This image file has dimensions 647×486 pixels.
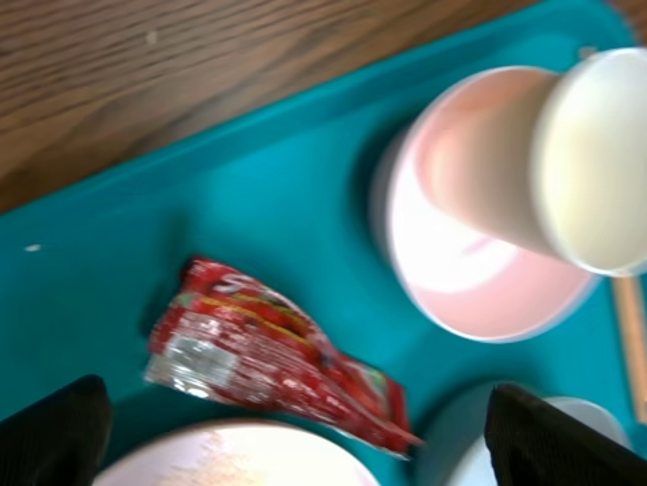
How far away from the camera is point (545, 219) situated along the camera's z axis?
150 millimetres

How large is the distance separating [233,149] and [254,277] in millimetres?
62

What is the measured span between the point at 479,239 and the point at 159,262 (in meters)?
0.17

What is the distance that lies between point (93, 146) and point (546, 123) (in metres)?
0.18

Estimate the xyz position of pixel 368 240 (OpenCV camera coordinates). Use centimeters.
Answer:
(2.3, -0.1, 23.2)

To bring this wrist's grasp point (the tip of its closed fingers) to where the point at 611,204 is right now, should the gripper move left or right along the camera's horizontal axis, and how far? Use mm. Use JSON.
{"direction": "right", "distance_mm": 110}

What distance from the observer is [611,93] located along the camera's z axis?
0.500ft

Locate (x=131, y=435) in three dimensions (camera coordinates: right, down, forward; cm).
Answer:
(-9.5, 9.5, 20.9)

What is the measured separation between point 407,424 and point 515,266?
0.347 feet

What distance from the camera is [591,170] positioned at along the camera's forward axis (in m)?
0.16

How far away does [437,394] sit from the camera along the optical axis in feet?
0.85

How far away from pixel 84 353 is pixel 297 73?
16.4 centimetres

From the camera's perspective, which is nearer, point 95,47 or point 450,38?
point 95,47

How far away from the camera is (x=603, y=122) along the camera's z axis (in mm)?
154

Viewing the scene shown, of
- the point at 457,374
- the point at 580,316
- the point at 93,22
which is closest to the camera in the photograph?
the point at 93,22

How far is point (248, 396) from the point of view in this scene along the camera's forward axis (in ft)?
0.67

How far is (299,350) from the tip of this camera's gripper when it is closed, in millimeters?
114

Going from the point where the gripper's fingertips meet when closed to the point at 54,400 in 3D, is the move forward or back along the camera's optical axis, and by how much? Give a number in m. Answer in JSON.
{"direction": "back", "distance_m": 0.020}

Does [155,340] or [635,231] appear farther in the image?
[155,340]

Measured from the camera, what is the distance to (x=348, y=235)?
228 millimetres

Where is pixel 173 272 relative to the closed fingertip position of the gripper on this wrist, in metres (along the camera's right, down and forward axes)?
(-0.065, -0.020, 0.108)

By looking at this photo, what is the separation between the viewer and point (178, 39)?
189 mm

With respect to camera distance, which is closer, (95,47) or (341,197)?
(95,47)

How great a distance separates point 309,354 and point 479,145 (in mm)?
119

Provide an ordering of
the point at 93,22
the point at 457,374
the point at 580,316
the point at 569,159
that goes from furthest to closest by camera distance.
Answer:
the point at 580,316 → the point at 457,374 → the point at 93,22 → the point at 569,159

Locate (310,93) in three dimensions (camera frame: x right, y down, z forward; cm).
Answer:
(-0.6, -6.8, 20.1)

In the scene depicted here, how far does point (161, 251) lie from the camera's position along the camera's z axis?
0.656 feet
